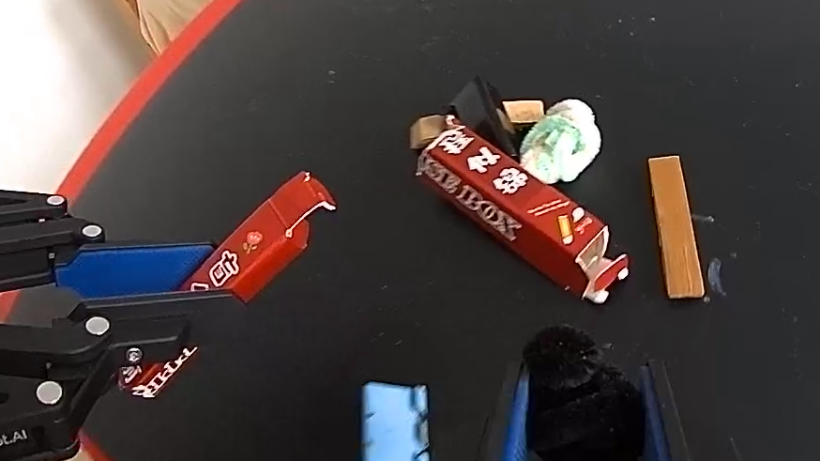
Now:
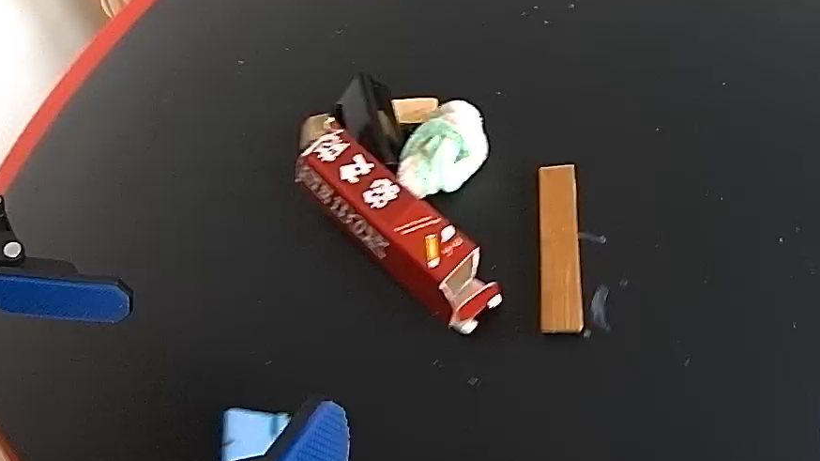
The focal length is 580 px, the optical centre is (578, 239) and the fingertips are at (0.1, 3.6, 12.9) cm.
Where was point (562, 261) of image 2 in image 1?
[679, 237]
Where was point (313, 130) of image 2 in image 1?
[428, 130]
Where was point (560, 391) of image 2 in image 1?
[688, 348]
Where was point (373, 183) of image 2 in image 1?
[502, 172]
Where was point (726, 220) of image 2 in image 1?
[813, 201]
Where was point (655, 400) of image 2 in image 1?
[771, 352]
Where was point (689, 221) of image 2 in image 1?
[782, 202]
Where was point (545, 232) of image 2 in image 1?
[661, 213]
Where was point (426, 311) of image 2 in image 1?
[556, 285]
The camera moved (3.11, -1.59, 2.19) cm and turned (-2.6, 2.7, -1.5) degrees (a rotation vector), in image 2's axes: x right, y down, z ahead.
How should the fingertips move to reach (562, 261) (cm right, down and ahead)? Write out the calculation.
Same point in image 1: (679, 237)
Lens distortion: small
Corrected for the turn = (679, 237) rotated by (2.6, -2.7, 1.5) degrees = (652, 213)
Shift in x = 652 - 562 = 90 px
Pixels from centre = 652 - 578 = 74 px
Depth = (focal length * move right - pixels from centre * move ahead) / shift = (580 * 3.11 - 74 * 2.19) / 90 = (1803.8 - 162.06) / 90 = 1641.74 / 90 = 18.2 cm
Right of the camera = (x - centre x) * depth / focal length = (562 - 578) * 18.2 / 580 = -0.5 cm
Down from the camera = (y - centre y) * depth / focal length = (261 - 239) * 18.2 / 580 = 0.7 cm
From the fingertips = (right, down, depth) - fingertips = (-0.5, 0.7, 18.2) - (0.1, 3.6, 12.9) = (-0.6, -2.9, 5.3) cm
Between the fingers? no
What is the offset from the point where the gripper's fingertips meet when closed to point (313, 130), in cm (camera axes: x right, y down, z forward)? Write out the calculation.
Same point in image 1: (428, 130)
Lens distortion: too large to triangulate
Depth by eye: about 21.4 cm
Right of the camera: about -10.7 cm
Down from the camera: about -4.4 cm
From the fingertips = (right, down, depth) - fingertips = (-10.7, -4.4, 21.4) - (0.1, 3.6, 12.9) = (-10.8, -8.0, 8.5) cm
Between the fingers? no
